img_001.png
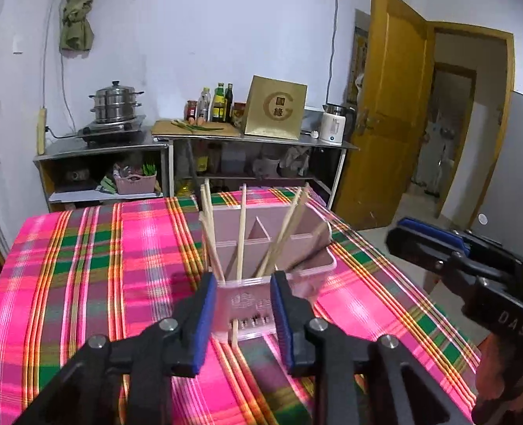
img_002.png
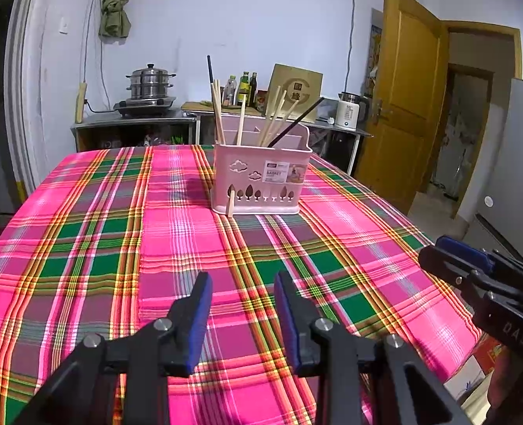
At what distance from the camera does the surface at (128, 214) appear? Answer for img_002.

About 32.4 centimeters.

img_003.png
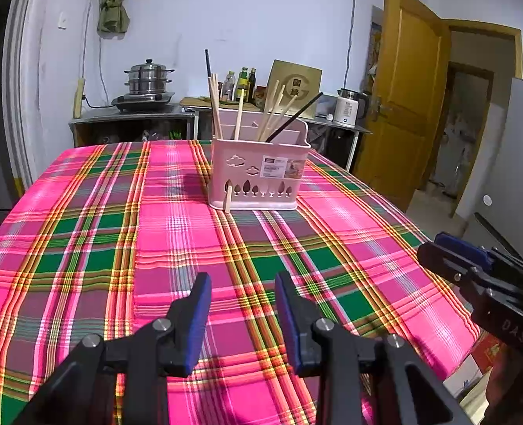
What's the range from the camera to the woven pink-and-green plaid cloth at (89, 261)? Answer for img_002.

About 23.1 centimeters from the camera.

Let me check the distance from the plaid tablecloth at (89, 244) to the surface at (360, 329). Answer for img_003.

approx 33.1 centimeters

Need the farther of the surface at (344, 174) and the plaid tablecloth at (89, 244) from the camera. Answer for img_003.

The surface at (344, 174), by depth.

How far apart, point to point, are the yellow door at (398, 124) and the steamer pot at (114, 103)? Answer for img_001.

186.4 centimeters or so.

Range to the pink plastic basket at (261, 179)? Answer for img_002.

Looks like 36.0 centimeters.

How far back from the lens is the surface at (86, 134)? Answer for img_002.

Estimated at 109.2 centimeters.

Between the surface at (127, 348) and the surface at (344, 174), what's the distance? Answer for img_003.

They're about 61.1 centimeters apart.

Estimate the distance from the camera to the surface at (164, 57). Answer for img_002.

Roughly 130.2 centimeters.

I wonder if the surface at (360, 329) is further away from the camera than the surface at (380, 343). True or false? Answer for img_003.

True.

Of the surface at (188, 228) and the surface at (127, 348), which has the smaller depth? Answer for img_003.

It looks like the surface at (127, 348) is nearer.

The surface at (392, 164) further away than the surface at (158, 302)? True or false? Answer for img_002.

True.

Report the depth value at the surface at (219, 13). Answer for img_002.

122.2 centimeters, roughly.

